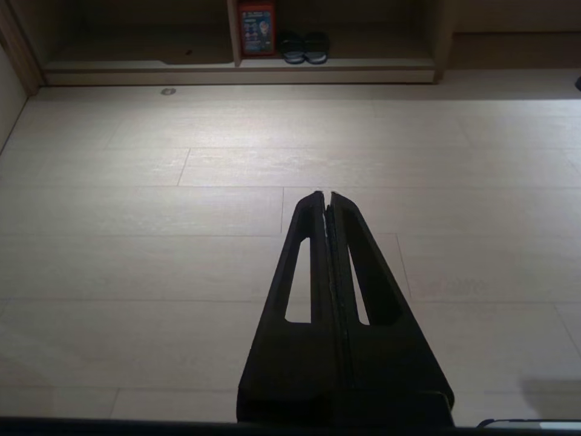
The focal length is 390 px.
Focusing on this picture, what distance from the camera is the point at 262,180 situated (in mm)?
1180

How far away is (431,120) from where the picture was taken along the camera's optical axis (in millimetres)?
1409

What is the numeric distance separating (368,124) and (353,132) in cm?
8.1

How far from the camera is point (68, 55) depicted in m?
1.666

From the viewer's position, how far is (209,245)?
3.289 ft

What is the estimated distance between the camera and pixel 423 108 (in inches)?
57.89

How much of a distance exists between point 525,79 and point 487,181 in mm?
755

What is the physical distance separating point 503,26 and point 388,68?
0.839 meters

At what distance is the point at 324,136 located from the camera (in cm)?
134.2

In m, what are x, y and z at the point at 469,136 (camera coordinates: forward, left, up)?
(1.331, -0.610, 0.278)

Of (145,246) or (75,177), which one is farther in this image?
(75,177)

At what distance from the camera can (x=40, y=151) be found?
4.284 feet

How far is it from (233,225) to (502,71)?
54.56 inches

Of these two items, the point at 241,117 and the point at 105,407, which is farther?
the point at 241,117

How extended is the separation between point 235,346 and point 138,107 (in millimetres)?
1068

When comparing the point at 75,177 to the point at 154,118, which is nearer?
the point at 75,177

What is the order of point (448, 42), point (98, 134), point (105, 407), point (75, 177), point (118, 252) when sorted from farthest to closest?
1. point (448, 42)
2. point (98, 134)
3. point (75, 177)
4. point (118, 252)
5. point (105, 407)

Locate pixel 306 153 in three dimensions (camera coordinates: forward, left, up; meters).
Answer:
(1.274, -0.053, 0.210)

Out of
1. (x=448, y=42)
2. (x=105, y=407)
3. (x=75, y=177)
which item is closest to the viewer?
(x=105, y=407)

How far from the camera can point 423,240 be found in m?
1.003

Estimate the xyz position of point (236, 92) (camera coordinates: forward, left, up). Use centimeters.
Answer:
(156.7, 21.4, 49.9)

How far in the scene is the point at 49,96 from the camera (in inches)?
61.57

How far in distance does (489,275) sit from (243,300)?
0.580 metres
